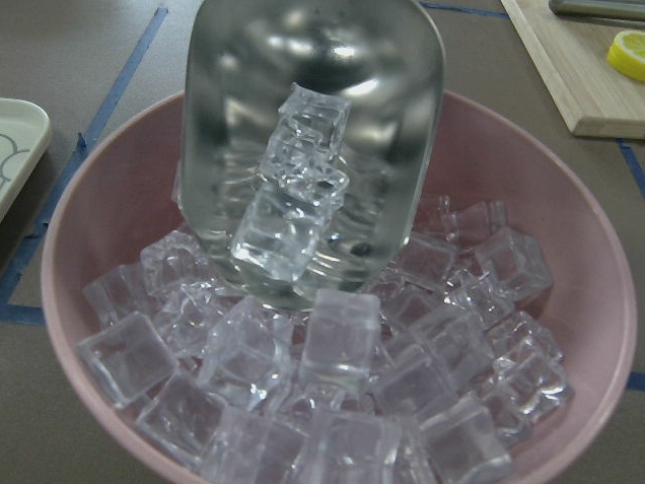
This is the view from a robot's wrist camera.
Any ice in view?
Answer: yes
